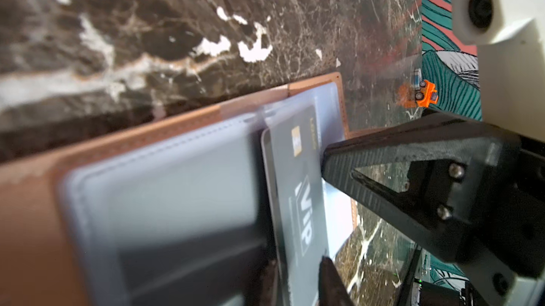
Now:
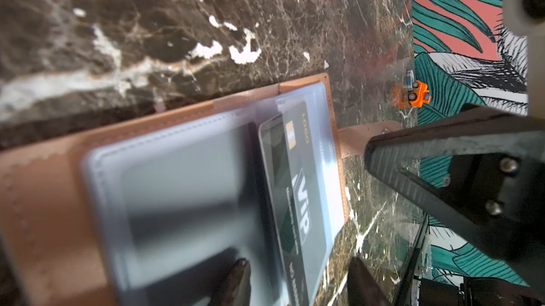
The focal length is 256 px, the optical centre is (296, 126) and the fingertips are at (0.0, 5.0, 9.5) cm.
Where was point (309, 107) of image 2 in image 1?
[318, 110]
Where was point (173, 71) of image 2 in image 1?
[175, 70]
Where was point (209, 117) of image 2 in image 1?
[214, 125]
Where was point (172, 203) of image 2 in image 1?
[175, 229]
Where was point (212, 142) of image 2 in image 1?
[219, 153]
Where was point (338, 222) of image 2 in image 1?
[346, 229]
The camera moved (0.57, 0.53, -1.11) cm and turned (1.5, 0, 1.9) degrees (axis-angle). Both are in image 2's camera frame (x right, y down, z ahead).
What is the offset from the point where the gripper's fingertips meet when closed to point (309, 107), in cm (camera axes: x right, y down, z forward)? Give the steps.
In image 1: (318, 110)
Lens distortion: small
Corrected for the turn = (318, 110) rotated by (-1.5, 0, -1.9) degrees = (318, 116)
Disparity in x = 318 - 309 = 9 px, too small to triangulate
Depth ≈ 14.3 cm
Right of the camera = (x - centre x) * depth / focal length = (309 - 296) * 14.3 / 256 = 0.7 cm
Down from the camera = (y - centre y) * depth / focal length = (107 - 126) * 14.3 / 256 = -1.1 cm
Offset = (right, down, depth) - fingertips = (0.7, -1.1, 14.3) - (0.0, 5.0, 9.5) = (0.7, -6.1, 4.8) cm
Between the fingers? no
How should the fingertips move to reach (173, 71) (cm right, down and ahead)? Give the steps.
In image 1: (175, 70)
Lens distortion: small
Corrected for the turn = (175, 70) rotated by (-1.5, 0, -1.9) degrees = (174, 81)
Disparity in y = 81 - 71 = 10 px
Pixels from centre = 81 - 126 = -45 px
Depth = (focal length * move down - pixels from centre * move ahead) / disparity = (256 * 0.53 - (-45) * (-1.11)) / 10 = (135.68 - 49.95) / 10 = 85.73 / 10 = 8.6 cm
Right of the camera ≈ -4.1 cm
Down from the camera ≈ -1.7 cm
Offset = (right, down, depth) - fingertips = (-4.1, -1.7, 8.6) - (0.0, 5.0, 9.5) = (-4.1, -6.7, -0.9) cm
Between the fingers? no
